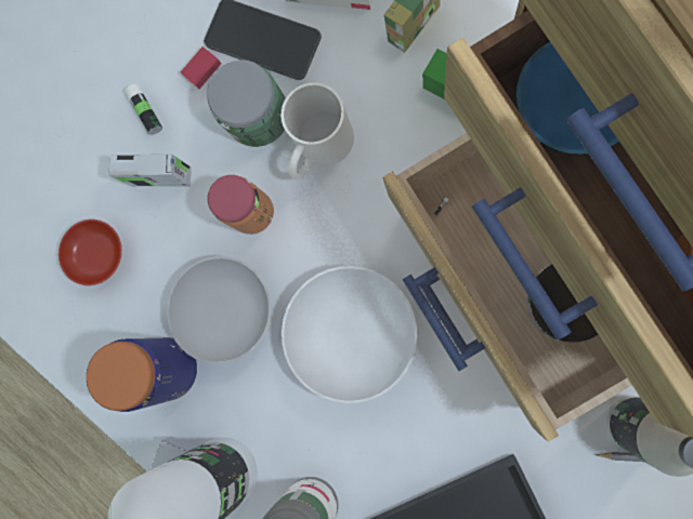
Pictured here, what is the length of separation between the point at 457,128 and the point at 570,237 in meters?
0.485

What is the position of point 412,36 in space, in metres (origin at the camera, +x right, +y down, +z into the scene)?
(0.085, -0.289, 0.891)

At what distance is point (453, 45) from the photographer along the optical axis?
0.447 metres

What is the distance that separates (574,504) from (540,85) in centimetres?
53.7

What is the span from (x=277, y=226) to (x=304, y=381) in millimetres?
208

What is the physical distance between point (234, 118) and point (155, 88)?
0.613 feet

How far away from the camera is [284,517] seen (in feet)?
2.352

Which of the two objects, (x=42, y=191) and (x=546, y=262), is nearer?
(x=546, y=262)

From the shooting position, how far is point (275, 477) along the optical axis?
87.7 centimetres

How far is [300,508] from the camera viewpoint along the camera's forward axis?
0.730 m

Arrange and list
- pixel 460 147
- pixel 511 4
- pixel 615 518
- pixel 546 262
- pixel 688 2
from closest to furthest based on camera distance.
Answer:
1. pixel 688 2
2. pixel 460 147
3. pixel 546 262
4. pixel 615 518
5. pixel 511 4

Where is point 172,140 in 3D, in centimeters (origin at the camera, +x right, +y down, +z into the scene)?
(-23.7, -16.3, 94.0)

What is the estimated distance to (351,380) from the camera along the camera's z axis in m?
0.864

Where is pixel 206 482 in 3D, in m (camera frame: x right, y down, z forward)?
(-0.144, 0.229, 0.707)

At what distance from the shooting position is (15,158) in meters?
0.965

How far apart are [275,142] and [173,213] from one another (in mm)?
167

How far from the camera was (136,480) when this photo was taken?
657 mm

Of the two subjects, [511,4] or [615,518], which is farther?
[511,4]

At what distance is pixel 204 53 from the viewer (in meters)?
0.929

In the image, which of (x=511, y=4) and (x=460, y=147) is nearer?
(x=460, y=147)

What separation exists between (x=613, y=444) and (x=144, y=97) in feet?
2.458

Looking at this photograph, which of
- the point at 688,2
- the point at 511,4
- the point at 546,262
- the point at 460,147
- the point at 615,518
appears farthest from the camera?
the point at 511,4

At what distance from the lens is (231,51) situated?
934 mm
